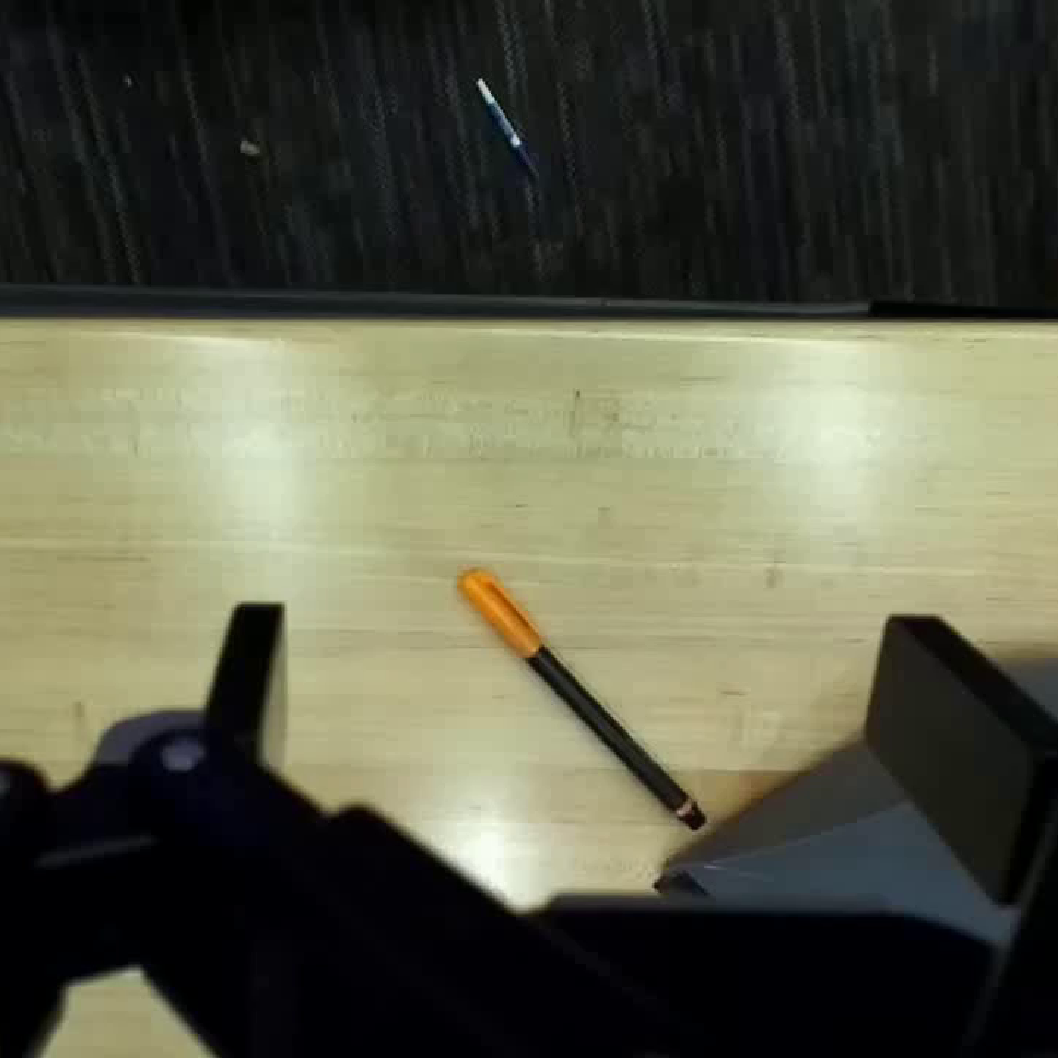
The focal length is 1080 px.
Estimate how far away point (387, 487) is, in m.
0.426
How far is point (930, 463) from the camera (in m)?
0.419
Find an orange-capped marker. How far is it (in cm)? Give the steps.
Position in the image: (578, 698)
Edge pixels: (464, 571), (694, 829)
Span in the image = sqrt((694 - 464)**2 + (829 - 571)**2) = 346 px
Physical span ~ 14.6 cm
Distance = focal length * physical span / span in the image = 1080 * 14.6 / 346 = 45.6 cm
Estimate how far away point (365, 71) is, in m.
1.192
